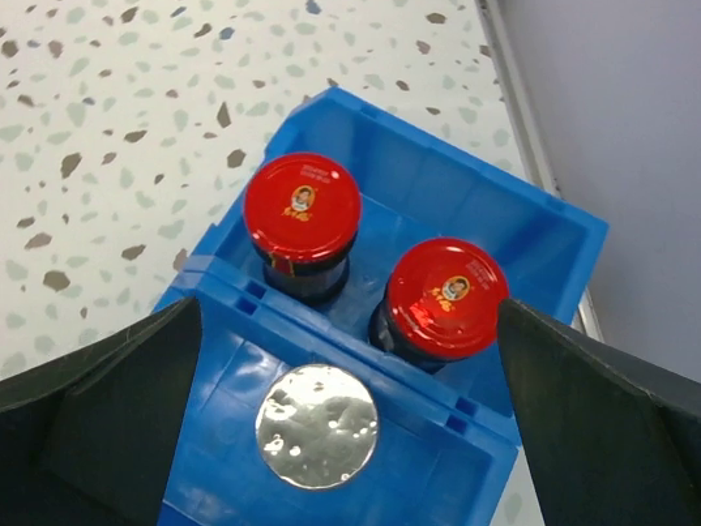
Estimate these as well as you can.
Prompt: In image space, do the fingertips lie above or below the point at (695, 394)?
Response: above

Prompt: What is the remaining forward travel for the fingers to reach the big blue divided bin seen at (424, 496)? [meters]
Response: 0.014

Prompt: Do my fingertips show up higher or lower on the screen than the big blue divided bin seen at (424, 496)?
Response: higher

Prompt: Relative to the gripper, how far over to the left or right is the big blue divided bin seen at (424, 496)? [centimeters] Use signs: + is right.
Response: +5.2

